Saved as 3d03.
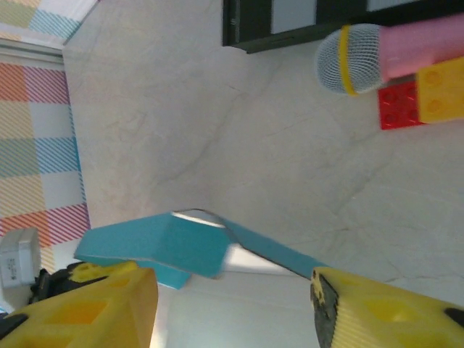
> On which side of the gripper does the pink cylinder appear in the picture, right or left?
Right.
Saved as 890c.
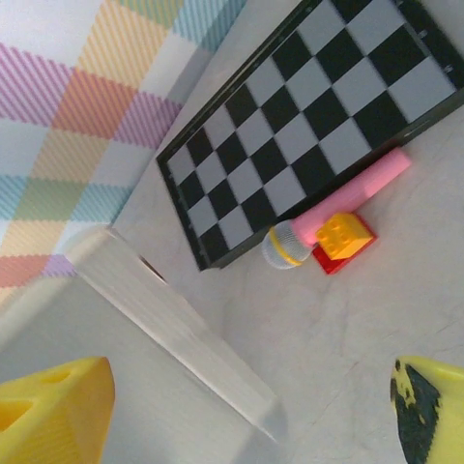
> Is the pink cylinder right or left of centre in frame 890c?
Right.
